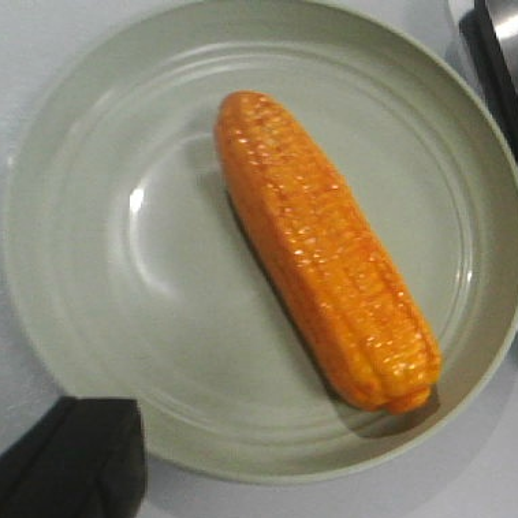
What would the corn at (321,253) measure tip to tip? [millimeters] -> 136mm
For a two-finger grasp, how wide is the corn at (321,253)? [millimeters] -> 42mm
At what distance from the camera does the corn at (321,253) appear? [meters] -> 0.236m
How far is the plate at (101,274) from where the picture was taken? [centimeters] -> 25.3cm
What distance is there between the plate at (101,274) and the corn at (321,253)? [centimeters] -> 8.6cm
